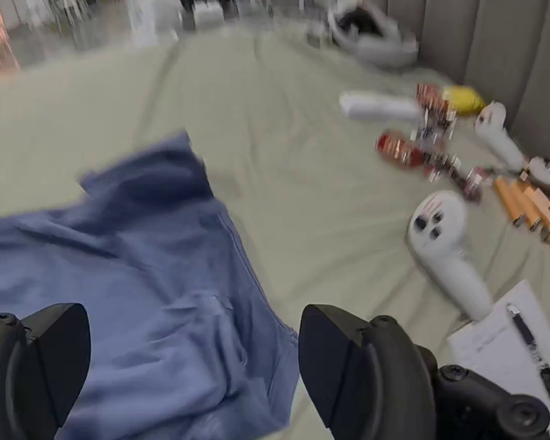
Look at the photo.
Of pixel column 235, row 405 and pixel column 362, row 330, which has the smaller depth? Pixel column 362, row 330
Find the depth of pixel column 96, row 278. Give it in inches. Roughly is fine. 9 in
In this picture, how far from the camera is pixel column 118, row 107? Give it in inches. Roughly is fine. 17 in
